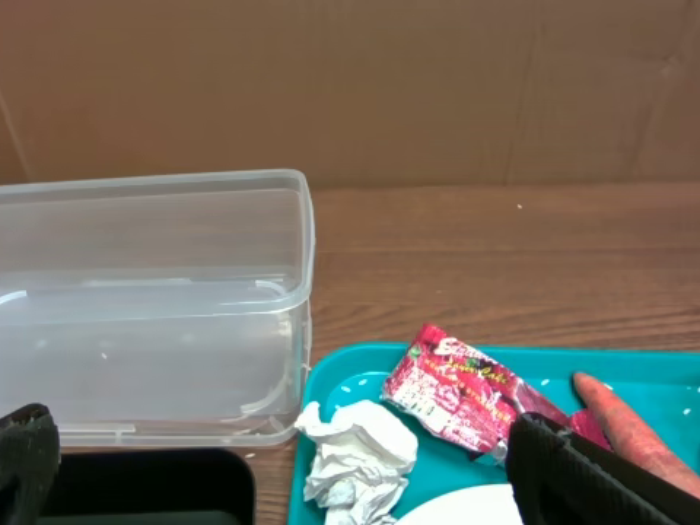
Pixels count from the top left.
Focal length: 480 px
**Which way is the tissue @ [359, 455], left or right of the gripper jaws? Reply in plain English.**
It's right for the tissue @ [359, 455].

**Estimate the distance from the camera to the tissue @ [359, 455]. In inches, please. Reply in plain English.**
I'd say 9.4 inches.

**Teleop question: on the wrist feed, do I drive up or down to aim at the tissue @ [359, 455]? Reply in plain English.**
Direction: down.

